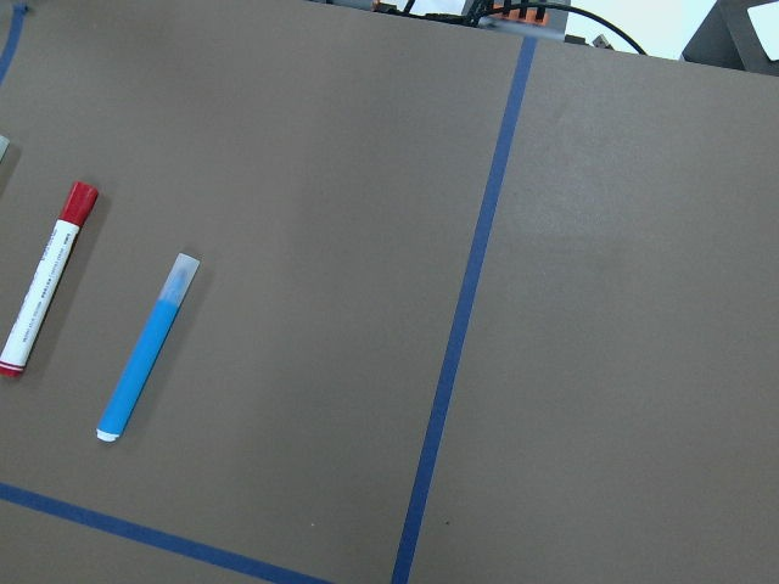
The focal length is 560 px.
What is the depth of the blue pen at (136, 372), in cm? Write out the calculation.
Real size ≈ 13.3 cm
Opposite edges: (105, 440), (190, 257)
Size in pixels = sqrt((190 - 105)^2 + (440 - 257)^2) = 202 px
Depth = focal length * real size / size in pixels = 560 * 13.3 / 202 = 36.9 cm
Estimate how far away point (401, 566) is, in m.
0.347
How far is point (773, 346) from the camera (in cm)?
35.6
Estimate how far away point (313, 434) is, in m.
0.368
